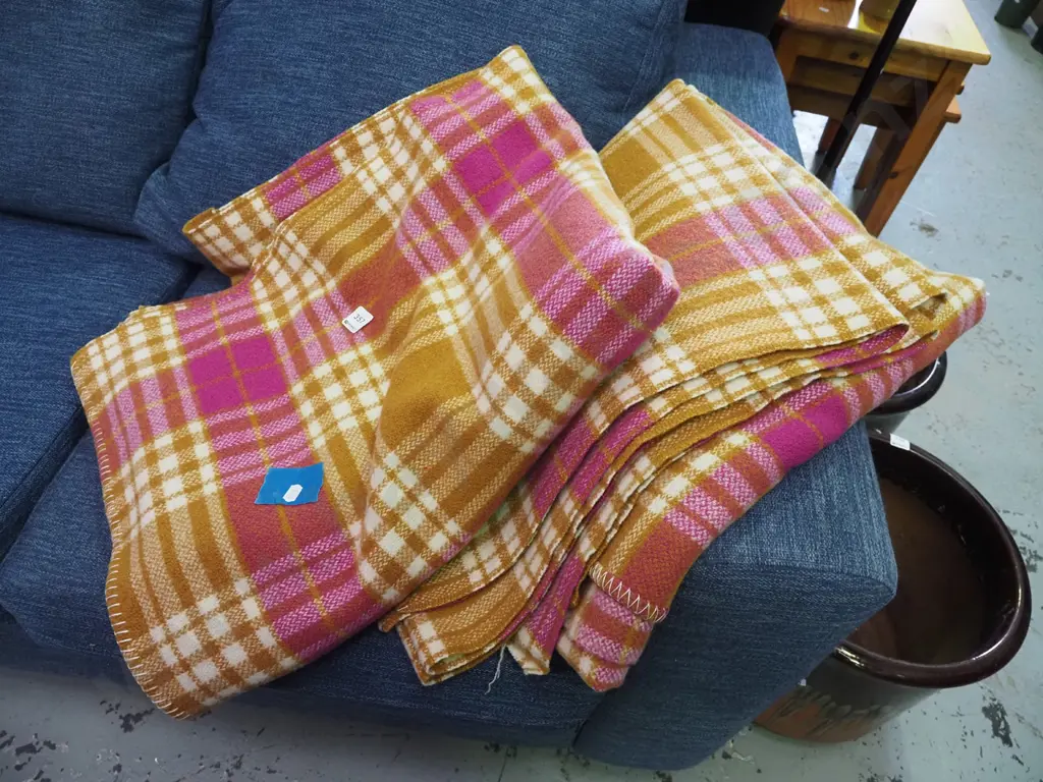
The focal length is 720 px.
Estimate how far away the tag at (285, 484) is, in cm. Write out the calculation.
Edge pixels: (258, 490), (322, 483)
Real size ≈ 8.3 cm
Size in the image = √((322 - 258)² + (490 - 483)²) = 64 px
Depth = focal length · real size / size in the image = 720 · 8.3 / 64 = 93.4 cm
